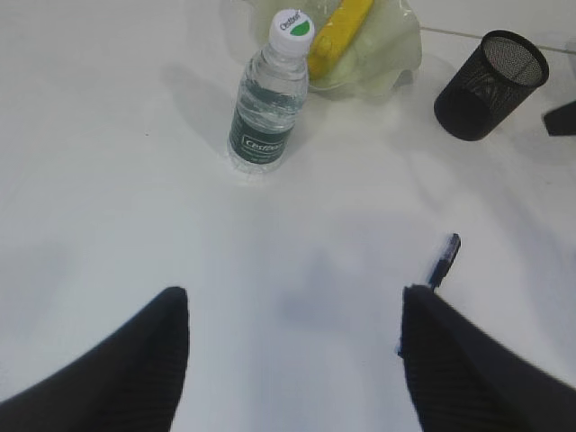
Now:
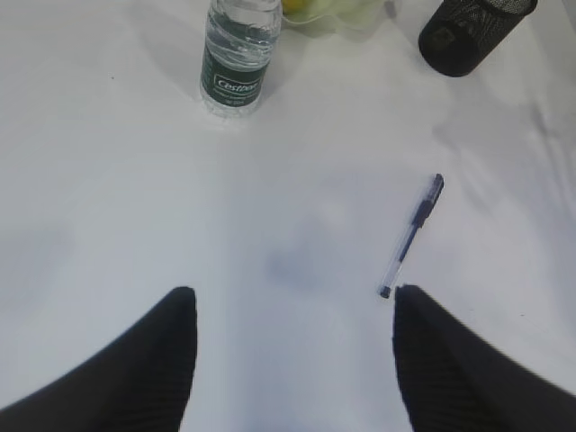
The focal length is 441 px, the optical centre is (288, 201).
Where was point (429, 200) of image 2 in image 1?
[446, 259]
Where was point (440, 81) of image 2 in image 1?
[454, 144]
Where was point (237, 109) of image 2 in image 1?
[261, 166]
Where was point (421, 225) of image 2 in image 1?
[439, 284]
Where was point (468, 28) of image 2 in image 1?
[482, 96]
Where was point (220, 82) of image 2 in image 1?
[248, 142]
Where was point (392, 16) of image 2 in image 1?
[410, 84]
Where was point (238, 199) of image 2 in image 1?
[259, 252]
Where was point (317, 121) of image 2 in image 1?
[336, 179]
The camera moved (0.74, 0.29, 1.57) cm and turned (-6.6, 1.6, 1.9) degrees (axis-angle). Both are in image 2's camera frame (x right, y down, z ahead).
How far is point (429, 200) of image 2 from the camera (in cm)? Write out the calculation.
Match in image 1: (446, 259)
Lens distortion: small
With the camera's turn undone = (446, 259) rotated by (6.6, -1.6, -1.9) degrees = (432, 203)
Disparity in x = 432 − 429 = 3 px, too small to triangulate
Depth ≈ 45.3 cm
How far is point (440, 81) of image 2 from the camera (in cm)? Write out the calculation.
Match in image 1: (454, 144)
Lens distortion: small
With the camera's turn undone = (454, 144) rotated by (6.6, -1.6, -1.9) degrees = (441, 87)
Disparity in y = 87 − 81 = 6 px, too small to triangulate
Depth ≈ 52.4 cm
